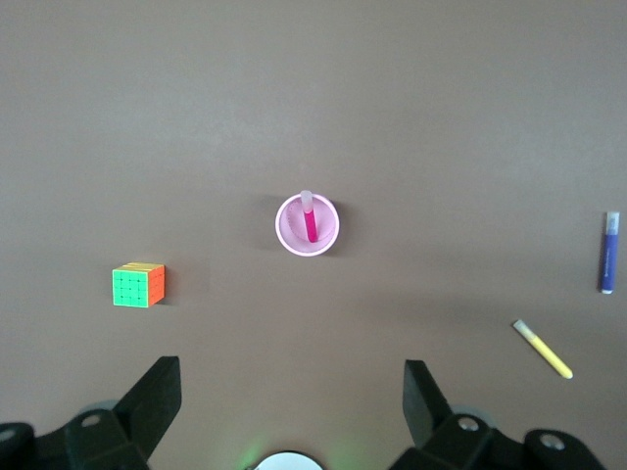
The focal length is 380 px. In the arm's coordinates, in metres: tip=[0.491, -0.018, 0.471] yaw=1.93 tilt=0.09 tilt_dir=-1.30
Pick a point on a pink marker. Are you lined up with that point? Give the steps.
Pink marker: pixel (306, 195)
Spot straight below the gripper: (337, 253)
Error right in the picture ≈ -0.038 m
Error up in the picture ≈ 0.094 m
Picture right, in the arm's axes = (cos(yaw), sin(yaw)) = (cos(1.93), sin(1.93)) = (-0.352, 0.936)
Picture up, in the arm's axes = (-sin(yaw), cos(yaw)) = (-0.936, -0.352)
Move = error right × picture right + error up × picture up = -0.038 × (-0.352, 0.936) + 0.094 × (-0.936, -0.352) = (-0.075, -0.069) m
Target = tip + move = (0.491, -0.018) + (-0.075, -0.069) = (0.416, -0.087) m
Distance to move = √((-0.075)² + (-0.069)²) = 0.102 m
Lined up (within 0.02 m)? 0.102 ≥ 0.02, so no
